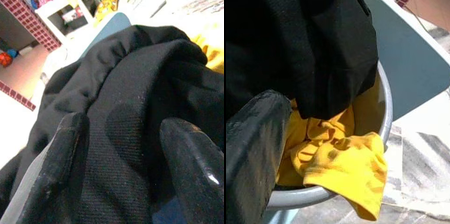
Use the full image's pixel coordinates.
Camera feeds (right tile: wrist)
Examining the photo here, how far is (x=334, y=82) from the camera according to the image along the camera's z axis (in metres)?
0.257

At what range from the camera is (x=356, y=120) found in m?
0.437

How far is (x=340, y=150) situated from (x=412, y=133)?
98.2cm

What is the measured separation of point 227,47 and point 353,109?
0.279 m

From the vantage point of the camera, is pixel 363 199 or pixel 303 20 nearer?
pixel 303 20

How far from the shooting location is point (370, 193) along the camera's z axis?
29.3 cm

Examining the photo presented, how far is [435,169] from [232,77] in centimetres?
114.2

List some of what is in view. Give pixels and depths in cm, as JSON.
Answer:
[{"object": "yellow cloth", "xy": [341, 166], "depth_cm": 29.6}]

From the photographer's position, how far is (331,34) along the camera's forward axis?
0.762ft

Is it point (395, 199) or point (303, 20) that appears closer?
point (303, 20)

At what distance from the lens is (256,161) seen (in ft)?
0.242

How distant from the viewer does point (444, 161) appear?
1.237m

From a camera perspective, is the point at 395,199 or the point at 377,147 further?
the point at 395,199

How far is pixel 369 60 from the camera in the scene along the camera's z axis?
293 millimetres

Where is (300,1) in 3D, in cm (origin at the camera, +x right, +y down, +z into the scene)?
(-3.1, -9.0, 21.6)

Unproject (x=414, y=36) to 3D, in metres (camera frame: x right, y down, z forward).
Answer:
(0.125, -0.124, 0.427)

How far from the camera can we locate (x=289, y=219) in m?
0.581

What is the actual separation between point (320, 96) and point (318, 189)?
0.096 metres
